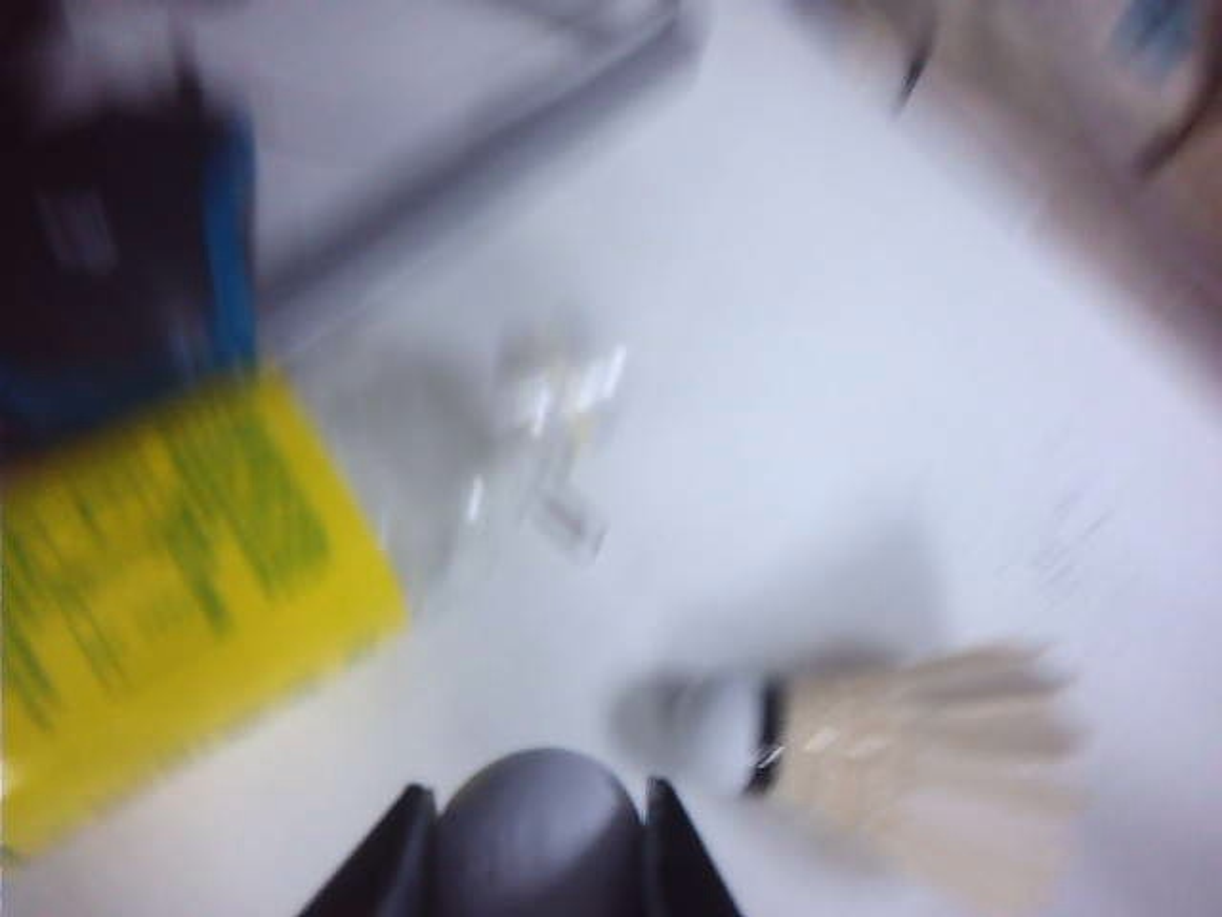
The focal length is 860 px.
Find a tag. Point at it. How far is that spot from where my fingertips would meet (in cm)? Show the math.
Where the fingertips would meet: pixel (542, 808), depth ≈ 9.5 cm
Tag: pixel (197, 564), depth ≈ 14.7 cm
Forward = object depth − fingertip depth = 14.7 − 9.5 = 5.2 cm
Right of the fingertips ≈ -6.3 cm
Down from the fingertips ≈ -2.0 cm
Distance = √(forward² + right² + down²) = √(5.2² + (-6.3)² + (-2.0)²) = 8.4 cm
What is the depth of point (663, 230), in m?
0.265
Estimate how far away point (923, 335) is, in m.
0.282
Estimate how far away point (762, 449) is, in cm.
25.2
